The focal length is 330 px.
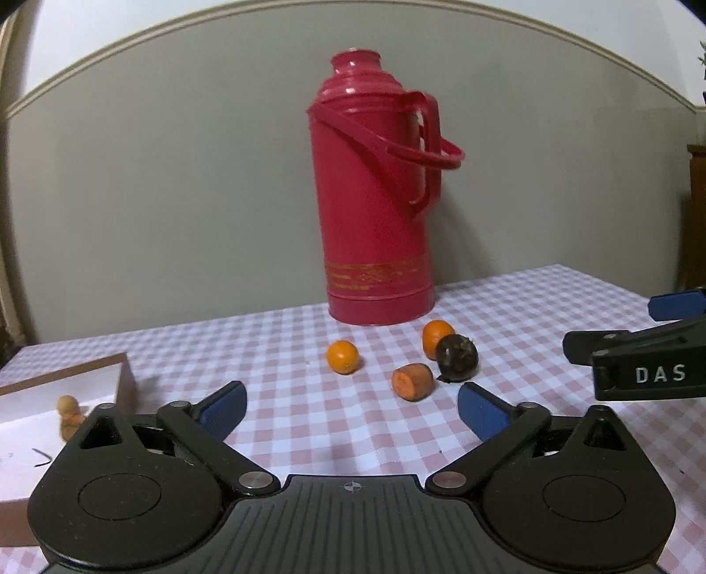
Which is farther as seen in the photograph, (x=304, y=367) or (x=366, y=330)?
(x=366, y=330)

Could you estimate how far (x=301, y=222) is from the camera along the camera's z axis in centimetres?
51.6

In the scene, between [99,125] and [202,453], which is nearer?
[202,453]

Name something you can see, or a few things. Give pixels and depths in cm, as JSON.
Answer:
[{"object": "dark fruit", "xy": [456, 358], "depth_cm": 27.0}, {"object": "checked tablecloth", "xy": [273, 353], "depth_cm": 37.0}, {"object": "red flask", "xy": [375, 199], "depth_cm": 37.0}]

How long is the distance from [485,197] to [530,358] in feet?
1.163

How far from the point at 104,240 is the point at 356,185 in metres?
0.468

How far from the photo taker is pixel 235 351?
1.259ft

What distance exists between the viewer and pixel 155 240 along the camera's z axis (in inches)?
19.12

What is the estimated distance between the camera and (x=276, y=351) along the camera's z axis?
37.6 centimetres

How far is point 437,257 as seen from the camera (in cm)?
56.2

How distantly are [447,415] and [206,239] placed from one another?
45.3 centimetres

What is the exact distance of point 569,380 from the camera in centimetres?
24.9

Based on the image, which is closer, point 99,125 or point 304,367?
point 304,367

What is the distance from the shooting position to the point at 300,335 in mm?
412

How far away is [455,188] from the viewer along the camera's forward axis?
1.737ft

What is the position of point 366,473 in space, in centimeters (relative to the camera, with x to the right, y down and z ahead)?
(0.8, 11.0, 19.5)

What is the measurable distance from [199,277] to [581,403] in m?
0.557

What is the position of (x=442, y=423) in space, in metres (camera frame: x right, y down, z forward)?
(0.067, 0.090, 0.232)
